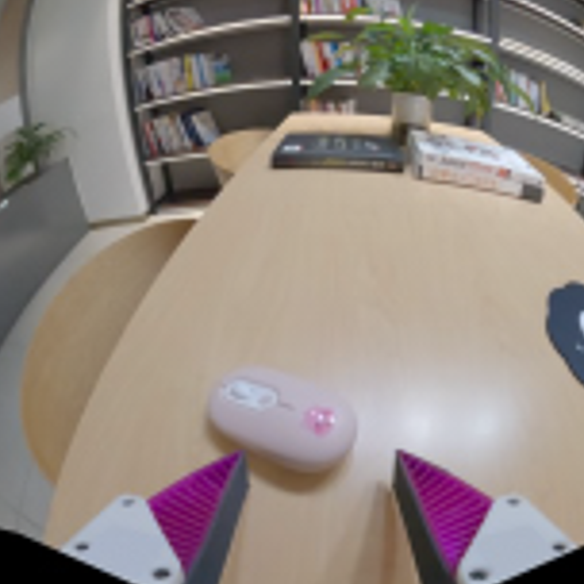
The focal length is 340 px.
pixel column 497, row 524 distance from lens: 70 mm.
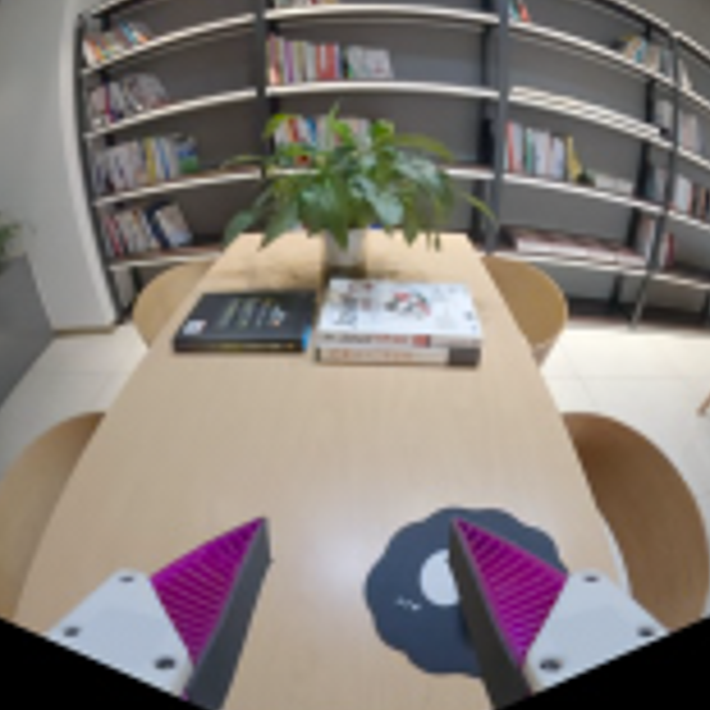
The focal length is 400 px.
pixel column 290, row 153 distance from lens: 690 mm.
